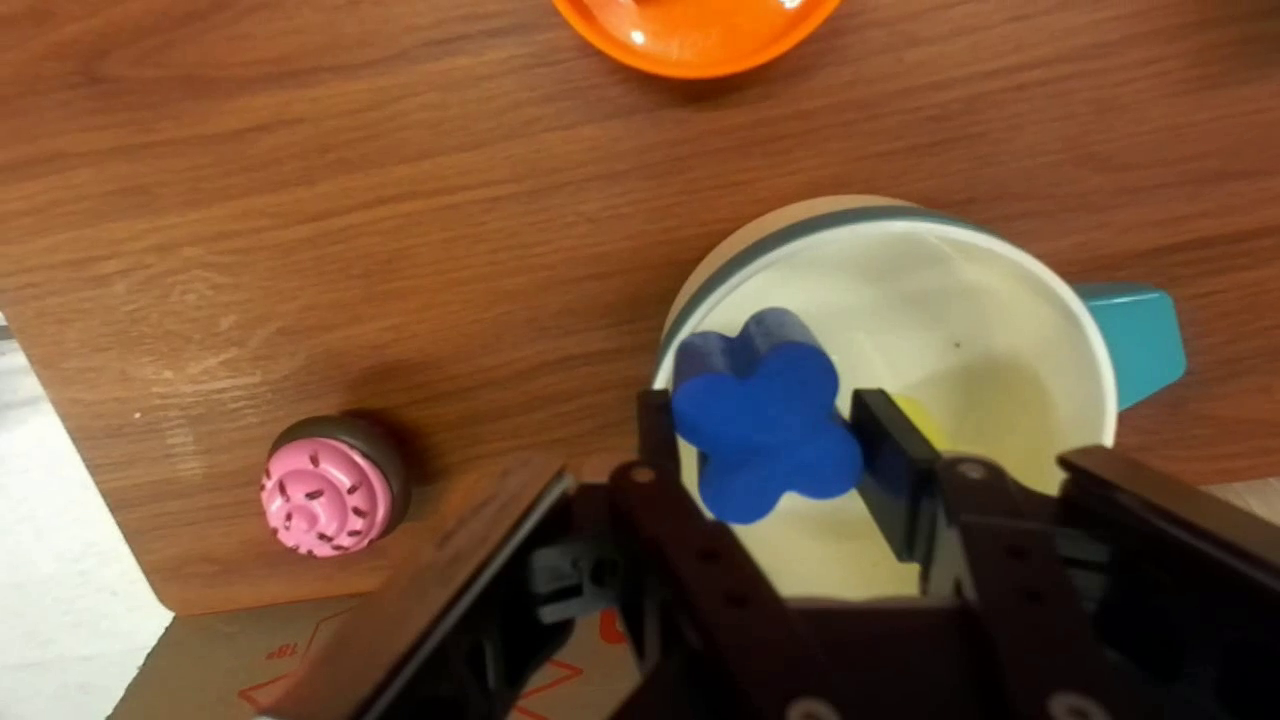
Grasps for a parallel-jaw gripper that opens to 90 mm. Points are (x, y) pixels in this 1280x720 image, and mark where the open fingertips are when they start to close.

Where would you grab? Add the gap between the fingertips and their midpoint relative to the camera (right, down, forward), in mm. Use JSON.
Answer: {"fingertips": [[263, 406], [433, 529]], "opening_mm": 72, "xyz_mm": [-101, 39, 259]}

